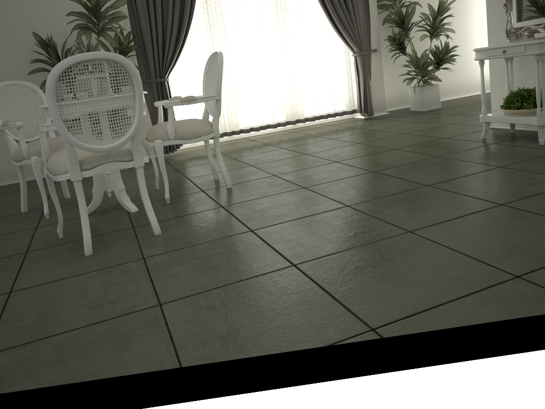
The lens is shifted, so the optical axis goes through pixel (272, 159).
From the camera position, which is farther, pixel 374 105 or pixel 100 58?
pixel 374 105

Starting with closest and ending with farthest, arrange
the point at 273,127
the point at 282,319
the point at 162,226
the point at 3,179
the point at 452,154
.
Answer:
the point at 282,319 < the point at 162,226 < the point at 452,154 < the point at 3,179 < the point at 273,127

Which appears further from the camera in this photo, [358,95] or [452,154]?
[358,95]

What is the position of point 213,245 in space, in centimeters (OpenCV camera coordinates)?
(-31, 44, 245)

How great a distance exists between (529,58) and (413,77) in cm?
262

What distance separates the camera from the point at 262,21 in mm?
6146

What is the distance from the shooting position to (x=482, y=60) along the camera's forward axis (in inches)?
161

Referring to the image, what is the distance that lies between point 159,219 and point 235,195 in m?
0.61

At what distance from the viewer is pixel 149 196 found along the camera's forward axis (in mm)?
3765

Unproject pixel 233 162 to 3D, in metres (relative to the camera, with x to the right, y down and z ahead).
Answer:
(-0.40, 0.02, 4.80)

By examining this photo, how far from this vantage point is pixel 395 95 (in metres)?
7.49

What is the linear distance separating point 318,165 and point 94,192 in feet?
5.99

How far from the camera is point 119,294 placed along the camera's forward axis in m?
2.00

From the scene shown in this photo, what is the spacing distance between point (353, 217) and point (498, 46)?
7.49 feet

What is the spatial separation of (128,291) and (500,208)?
1.86m

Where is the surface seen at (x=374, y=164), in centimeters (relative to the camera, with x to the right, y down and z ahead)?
(83, 3, 382)

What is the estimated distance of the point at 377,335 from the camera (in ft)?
4.77

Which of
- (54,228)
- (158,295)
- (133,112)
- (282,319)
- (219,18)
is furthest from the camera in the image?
(219,18)

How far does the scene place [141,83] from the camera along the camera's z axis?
257 centimetres

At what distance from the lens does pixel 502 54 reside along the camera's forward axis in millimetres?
3847

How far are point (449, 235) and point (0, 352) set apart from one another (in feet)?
6.13

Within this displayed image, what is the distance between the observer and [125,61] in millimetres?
2469

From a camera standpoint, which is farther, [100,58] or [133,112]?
[133,112]
